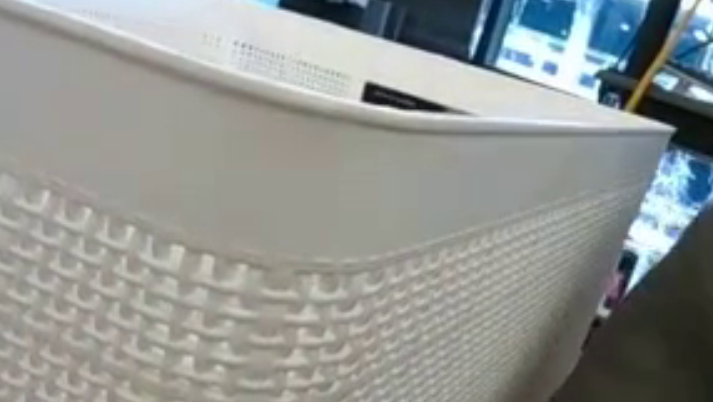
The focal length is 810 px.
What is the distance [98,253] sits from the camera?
12.6 cm

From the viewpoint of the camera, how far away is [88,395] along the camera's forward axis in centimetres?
13.3

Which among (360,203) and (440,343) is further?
(440,343)

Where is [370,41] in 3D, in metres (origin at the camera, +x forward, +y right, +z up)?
(0.505, 0.011, 0.094)

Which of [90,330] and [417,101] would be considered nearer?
[90,330]

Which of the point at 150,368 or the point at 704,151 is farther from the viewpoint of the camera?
the point at 704,151

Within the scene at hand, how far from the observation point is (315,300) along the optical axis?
0.402 ft

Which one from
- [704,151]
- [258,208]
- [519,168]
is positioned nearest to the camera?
[258,208]

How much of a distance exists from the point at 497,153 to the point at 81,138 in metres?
0.073

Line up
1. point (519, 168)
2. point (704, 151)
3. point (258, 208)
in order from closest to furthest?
point (258, 208) < point (519, 168) < point (704, 151)

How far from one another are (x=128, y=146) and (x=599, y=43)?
12.752ft

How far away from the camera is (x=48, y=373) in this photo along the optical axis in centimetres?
13.6

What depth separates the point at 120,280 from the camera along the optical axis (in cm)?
12.6

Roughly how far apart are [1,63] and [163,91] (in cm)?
2.7

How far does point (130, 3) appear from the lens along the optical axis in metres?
0.453

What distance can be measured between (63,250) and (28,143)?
0.052 ft

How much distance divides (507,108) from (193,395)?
364mm

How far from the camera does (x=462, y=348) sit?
0.628ft

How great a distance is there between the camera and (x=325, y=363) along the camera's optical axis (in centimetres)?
12.9

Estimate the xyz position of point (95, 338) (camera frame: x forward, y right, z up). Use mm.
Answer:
(130, -39, -21)

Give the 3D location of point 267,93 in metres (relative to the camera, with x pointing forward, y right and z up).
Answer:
(0.111, -0.011, 0.014)

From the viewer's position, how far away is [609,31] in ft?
12.257

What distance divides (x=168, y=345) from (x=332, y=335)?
0.079ft
